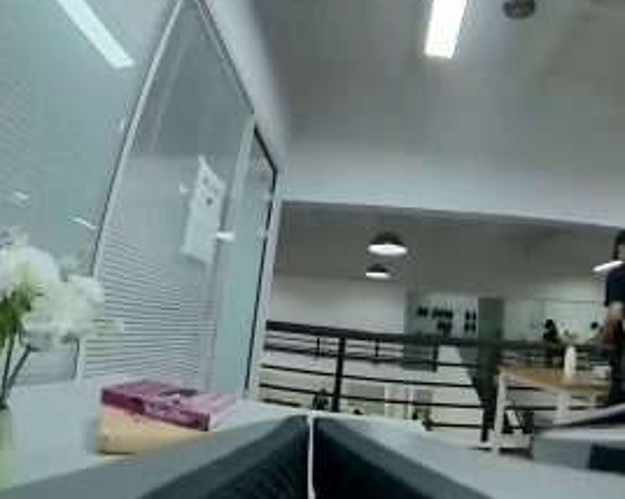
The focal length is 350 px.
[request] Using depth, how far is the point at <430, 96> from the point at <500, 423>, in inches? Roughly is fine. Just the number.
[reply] 125
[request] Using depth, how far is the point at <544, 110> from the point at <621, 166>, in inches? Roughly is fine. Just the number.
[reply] 41
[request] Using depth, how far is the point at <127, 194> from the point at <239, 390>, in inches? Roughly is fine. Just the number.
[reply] 80
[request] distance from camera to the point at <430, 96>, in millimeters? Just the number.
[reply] 3365
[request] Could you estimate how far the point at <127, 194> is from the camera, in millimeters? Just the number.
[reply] 1125
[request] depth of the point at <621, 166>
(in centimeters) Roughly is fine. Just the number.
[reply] 298
